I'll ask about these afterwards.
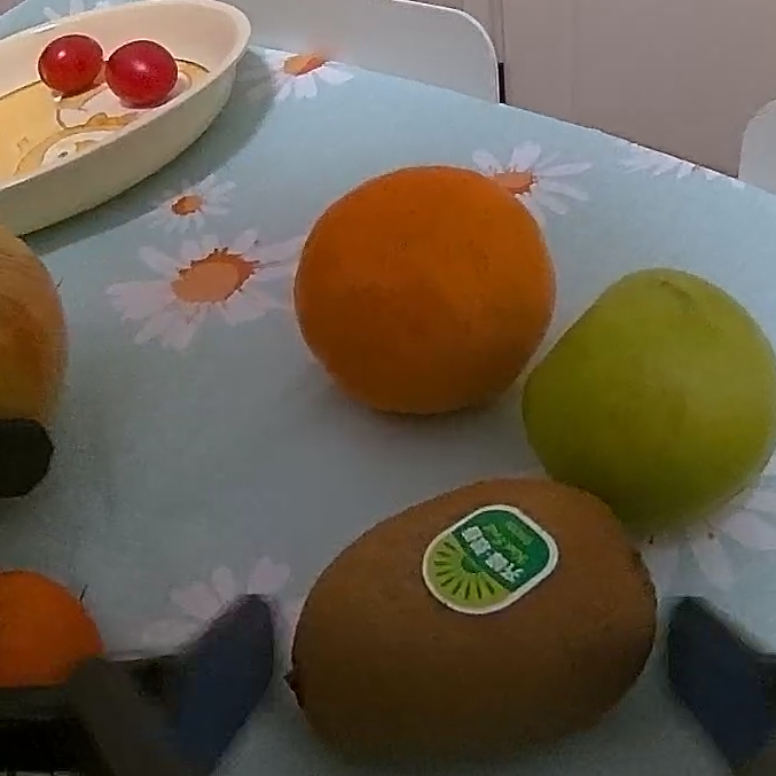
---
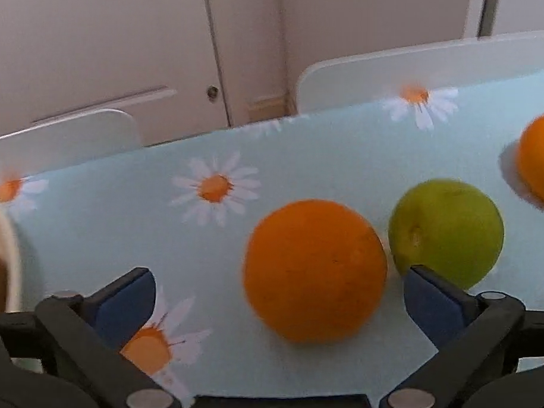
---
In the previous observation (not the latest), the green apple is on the right.
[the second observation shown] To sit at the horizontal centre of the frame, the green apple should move left.
